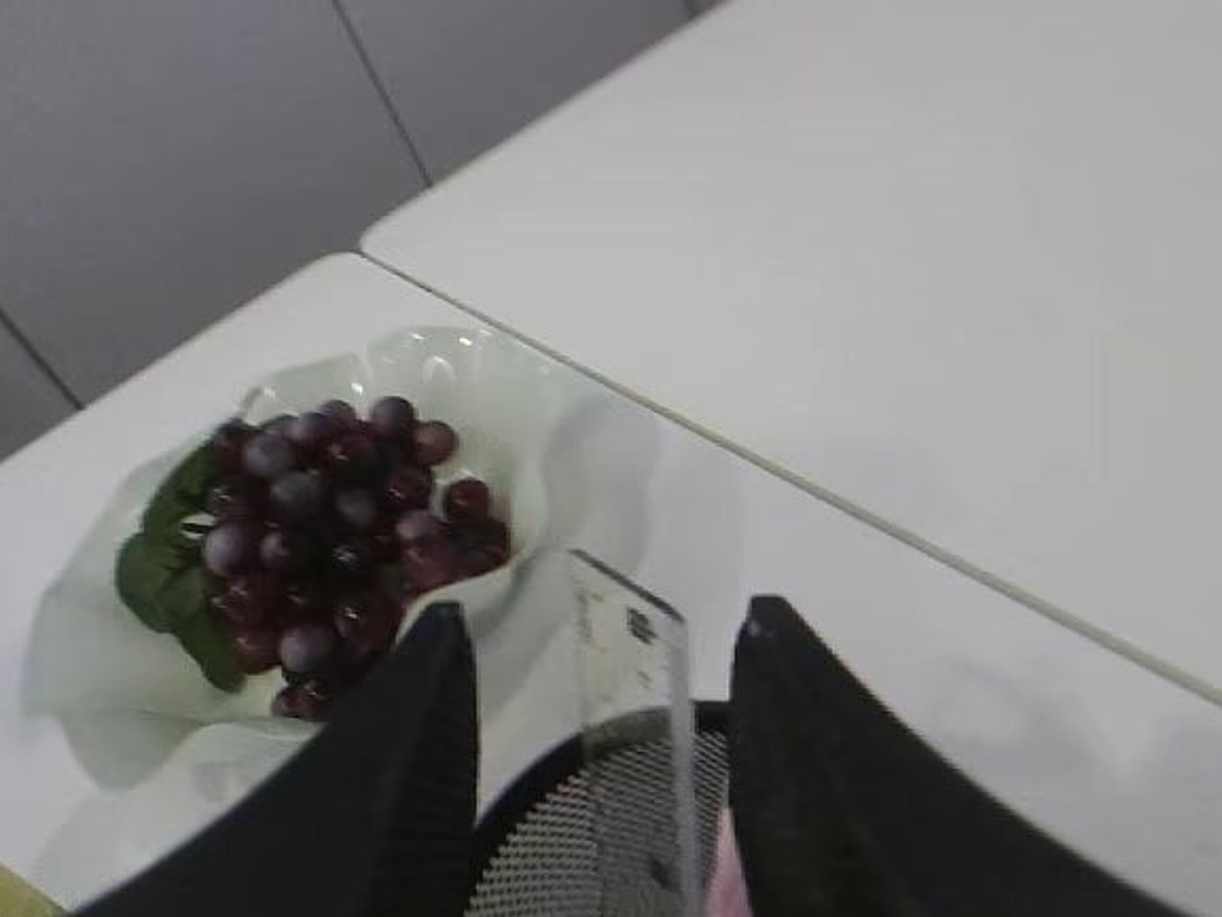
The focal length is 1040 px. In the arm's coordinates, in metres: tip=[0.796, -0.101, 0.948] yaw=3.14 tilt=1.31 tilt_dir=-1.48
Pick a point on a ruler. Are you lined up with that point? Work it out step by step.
Ruler: at (636, 716)
Going straight down, the gripper lands at: (732, 890)
Gap right in the picture ≈ -0.009 m
Gap up in the picture ≈ 0.019 m
Picture right, in the arm's axes = (cos(yaw), sin(yaw)) = (cos(3.14), sin(3.14)) = (-1.000, 0.002)
Picture up, in the arm's axes = (-sin(yaw), cos(yaw)) = (-0.002, -1.000)
Move = gap right · picture right + gap up · picture up = -0.009 · (-1.000, 0.002) + 0.019 · (-0.002, -1.000) = (0.009, -0.019) m
Target = tip + move = (0.796, -0.101) + (0.009, -0.019) = (0.805, -0.120) m
Distance to move = √(0.009² + (-0.019)²) = 0.021 m
Lined up (within 0.02 m)? 0.021 ≥ 0.02, so no
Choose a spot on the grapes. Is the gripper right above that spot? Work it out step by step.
Grapes: at (329, 532)
Going straight down, the gripper lands at: (732, 890)
Gap right in the picture ≈ -0.142 m
Gap up in the picture ≈ 0.182 m
Picture right, in the arm's axes = (cos(yaw), sin(yaw)) = (cos(3.14), sin(3.14)) = (-1.000, 0.002)
Picture up, in the arm's axes = (-sin(yaw), cos(yaw)) = (-0.002, -1.000)
Move = gap right · picture right + gap up · picture up = -0.142 · (-1.000, 0.002) + 0.182 · (-0.002, -1.000) = (0.142, -0.182) m
Target = tip + move = (0.796, -0.101) + (0.142, -0.182) = (0.938, -0.283) m
Distance to move = √(0.142² + (-0.182)²) = 0.231 m
Lined up (within 0.02 m)? 0.231 ≥ 0.02, so no
